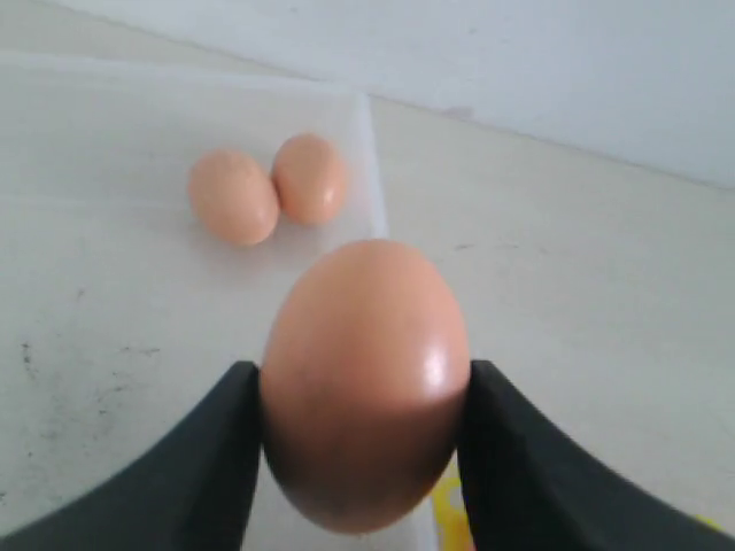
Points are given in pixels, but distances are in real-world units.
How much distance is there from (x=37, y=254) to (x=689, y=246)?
401mm

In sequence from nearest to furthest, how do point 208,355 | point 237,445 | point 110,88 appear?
point 237,445
point 208,355
point 110,88

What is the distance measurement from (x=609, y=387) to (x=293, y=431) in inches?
10.19

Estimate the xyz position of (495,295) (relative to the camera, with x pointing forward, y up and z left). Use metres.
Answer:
(0.334, -0.025, -0.076)

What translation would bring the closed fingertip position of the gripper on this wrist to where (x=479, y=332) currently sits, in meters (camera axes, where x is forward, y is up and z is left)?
(0.197, -0.013, -0.064)

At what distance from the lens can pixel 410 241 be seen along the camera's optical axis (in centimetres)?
34.8

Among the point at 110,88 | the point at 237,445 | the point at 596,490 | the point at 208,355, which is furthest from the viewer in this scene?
the point at 110,88

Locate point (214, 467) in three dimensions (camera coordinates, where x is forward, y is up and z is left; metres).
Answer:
(0.083, -0.031, 0.022)

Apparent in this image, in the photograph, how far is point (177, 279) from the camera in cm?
30.3

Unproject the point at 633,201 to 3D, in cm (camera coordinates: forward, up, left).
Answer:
(40.6, 3.7, -19.0)

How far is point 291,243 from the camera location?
331 mm

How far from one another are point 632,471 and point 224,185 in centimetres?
24.8

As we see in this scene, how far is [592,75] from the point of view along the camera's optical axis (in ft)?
1.23

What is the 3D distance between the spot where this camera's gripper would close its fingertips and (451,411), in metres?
0.02

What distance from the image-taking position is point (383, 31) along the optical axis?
14.66 inches

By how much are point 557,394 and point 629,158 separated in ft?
0.71

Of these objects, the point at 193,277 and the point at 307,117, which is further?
the point at 307,117

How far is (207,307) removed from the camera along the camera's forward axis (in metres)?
0.30

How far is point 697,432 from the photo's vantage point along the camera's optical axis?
303 mm

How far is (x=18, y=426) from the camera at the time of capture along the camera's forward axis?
246 mm

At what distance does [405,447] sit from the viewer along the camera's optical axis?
9.9 centimetres

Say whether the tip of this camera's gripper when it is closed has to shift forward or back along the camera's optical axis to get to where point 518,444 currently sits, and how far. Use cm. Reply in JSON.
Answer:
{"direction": "back", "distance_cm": 3.3}

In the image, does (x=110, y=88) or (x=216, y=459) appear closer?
(x=216, y=459)

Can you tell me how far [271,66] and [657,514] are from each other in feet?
1.30

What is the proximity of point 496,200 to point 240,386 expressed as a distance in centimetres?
30.8

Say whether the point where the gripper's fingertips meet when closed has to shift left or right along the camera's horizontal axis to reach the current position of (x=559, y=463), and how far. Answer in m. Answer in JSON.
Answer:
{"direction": "right", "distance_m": 0.028}
